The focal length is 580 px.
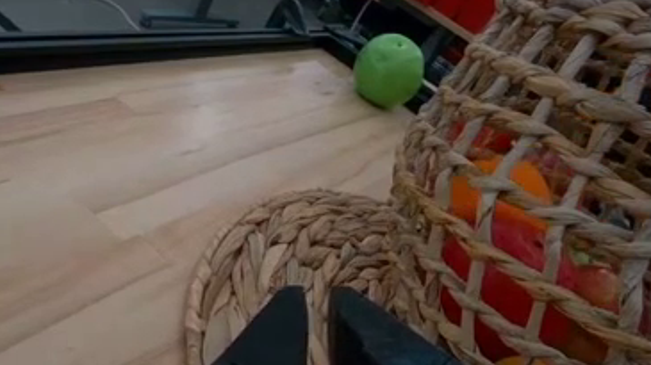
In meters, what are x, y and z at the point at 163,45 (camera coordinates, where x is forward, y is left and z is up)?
(0.513, 0.146, 0.123)

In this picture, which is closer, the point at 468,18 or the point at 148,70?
the point at 148,70

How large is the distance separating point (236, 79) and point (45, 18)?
2446mm

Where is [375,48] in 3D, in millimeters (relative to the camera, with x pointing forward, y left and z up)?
(690, -56, 154)

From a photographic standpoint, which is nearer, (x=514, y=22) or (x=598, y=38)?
(x=598, y=38)

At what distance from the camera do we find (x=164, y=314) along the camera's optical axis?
0.270 m

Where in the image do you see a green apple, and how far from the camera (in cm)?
(389,70), 67.9 cm

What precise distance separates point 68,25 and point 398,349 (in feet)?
9.599

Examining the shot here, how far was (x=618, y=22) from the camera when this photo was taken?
21.4cm

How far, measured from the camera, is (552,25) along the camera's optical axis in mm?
234

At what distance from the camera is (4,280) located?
238mm

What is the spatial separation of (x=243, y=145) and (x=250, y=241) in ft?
0.432

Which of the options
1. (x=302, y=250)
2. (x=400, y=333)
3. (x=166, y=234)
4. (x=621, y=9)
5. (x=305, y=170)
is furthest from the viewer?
(x=305, y=170)

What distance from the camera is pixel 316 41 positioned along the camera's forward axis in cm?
78.4

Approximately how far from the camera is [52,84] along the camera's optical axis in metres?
0.385

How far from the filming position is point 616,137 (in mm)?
194

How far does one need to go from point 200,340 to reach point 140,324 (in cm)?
2.9

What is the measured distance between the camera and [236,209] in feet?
1.231
